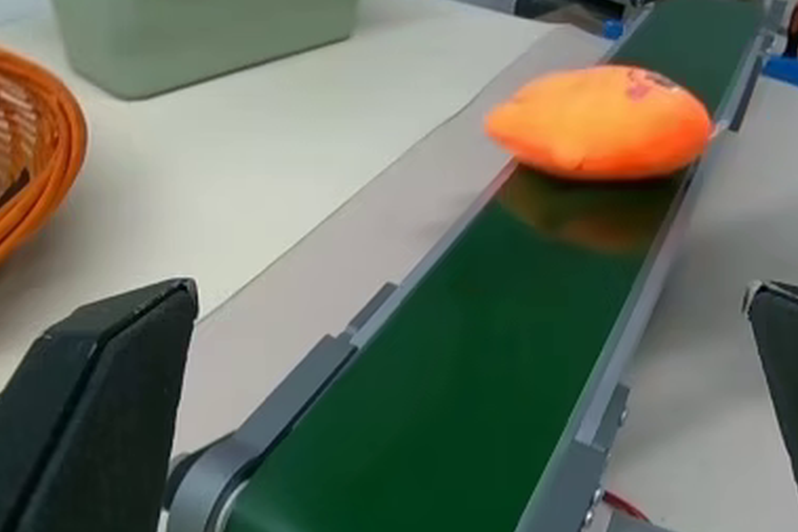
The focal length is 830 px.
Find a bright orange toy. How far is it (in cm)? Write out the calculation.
Position in the image: (594, 123)
Opposite edges: (485, 123), (712, 123)
Size in the image = 712 - 485 = 227 px
Real size ≈ 10.5 cm
Depth = focal length * real size / size in the image = 830 * 10.5 / 227 = 38.4 cm
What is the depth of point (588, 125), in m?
0.38
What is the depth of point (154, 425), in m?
0.09
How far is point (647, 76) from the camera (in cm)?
38.5
